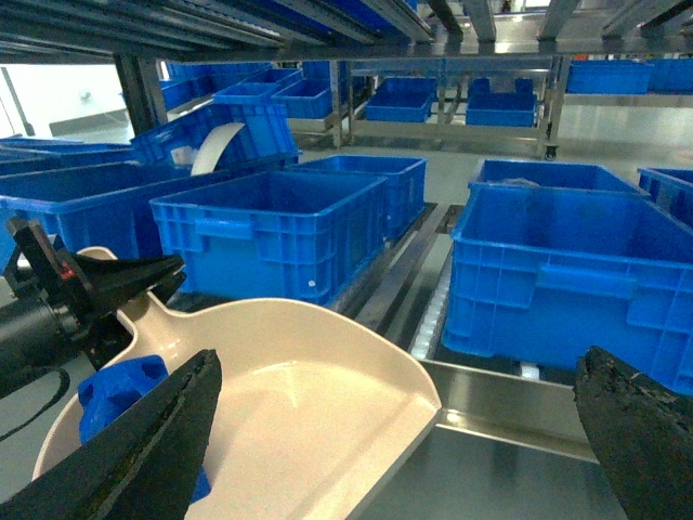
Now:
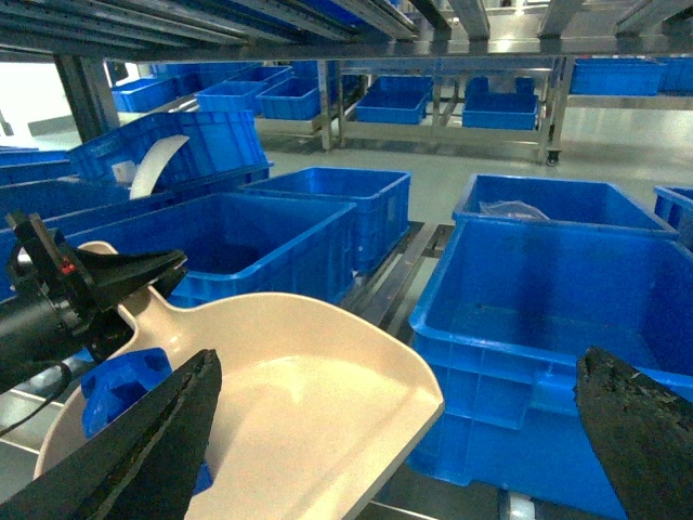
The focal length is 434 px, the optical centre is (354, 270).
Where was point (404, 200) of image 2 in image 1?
[421, 183]
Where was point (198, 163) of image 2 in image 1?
[245, 148]
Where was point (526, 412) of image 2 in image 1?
[533, 293]
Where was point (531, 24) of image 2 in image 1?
[530, 28]
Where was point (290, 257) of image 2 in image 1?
[346, 209]
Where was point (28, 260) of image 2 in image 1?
moved
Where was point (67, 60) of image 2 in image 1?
[126, 60]
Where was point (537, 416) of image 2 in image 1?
[540, 297]
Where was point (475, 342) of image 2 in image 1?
[498, 245]
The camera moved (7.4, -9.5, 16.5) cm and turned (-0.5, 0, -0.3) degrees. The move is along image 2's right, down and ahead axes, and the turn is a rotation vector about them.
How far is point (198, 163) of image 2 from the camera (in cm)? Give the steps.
Match in image 1: (245, 148)
Lens distortion: small
With the camera's turn undone = (245, 148) rotated by (0.5, 0, 0.3) degrees = (245, 143)
Shift in x = 245 − 198 = 47 px
Pixels from centre = 245 − 354 = -109 px
Depth = (focal length × move right − pixels from centre × move ahead) / shift = (434 × 7.4 − (-109) × 16.5) / 47 = (3211.6 − (-1798.5)) / 47 = 5010.1 / 47 = 106.6 cm
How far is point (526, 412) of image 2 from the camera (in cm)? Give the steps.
Match in image 1: (533, 293)
Lens distortion: small
With the camera's turn undone = (533, 293) rotated by (0.5, 0, 0.3) degrees = (533, 290)
Shift in y = 290 − 412 = -122 px
Pixels from centre = 290 − 270 = 20 px
Depth = (focal length × move down − pixels from centre × move ahead) / shift = (434 × (-9.5) − 20 × 16.5) / (-122) = (-4123 − 330) / (-122) = -4453 / (-122) = 36.5 cm
